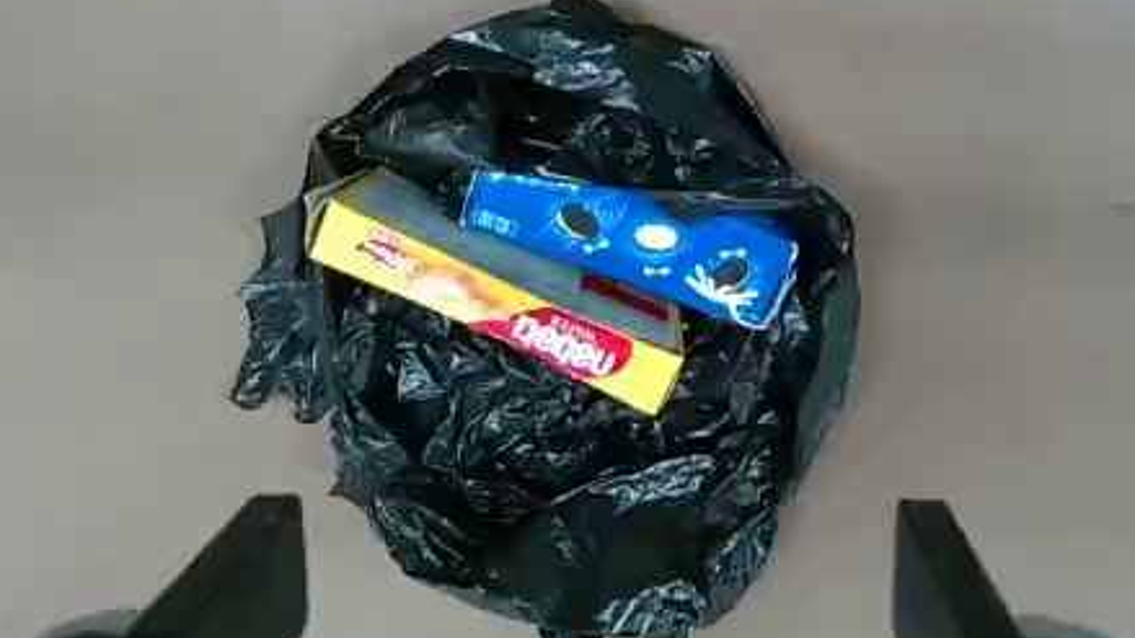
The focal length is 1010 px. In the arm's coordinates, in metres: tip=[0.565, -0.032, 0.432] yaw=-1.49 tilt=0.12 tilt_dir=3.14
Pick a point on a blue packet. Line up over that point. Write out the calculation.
Blue packet: at (725, 264)
Spot straight below the gripper: (660, 122)
Offset right in the image ≈ 0.034 m
Offset up in the image ≈ -0.081 m
Image right, in the arm's axes = (cos(yaw), sin(yaw)) = (cos(-1.49), sin(-1.49)) = (0.081, -0.997)
Image up, in the arm's axes = (-sin(yaw), cos(yaw)) = (0.997, 0.081)
Move = offset right × image right + offset up × image up = 0.034 × (0.081, -0.997) + (-0.081) × (0.997, 0.081) = (-0.078, -0.040) m
Target = tip + move = (0.565, -0.032) + (-0.078, -0.040) = (0.487, -0.072) m
Distance to move = √((-0.078)² + (-0.040)²) = 0.088 m
Lined up before moving (within 0.02 m)? 0.088 ≥ 0.02, so no
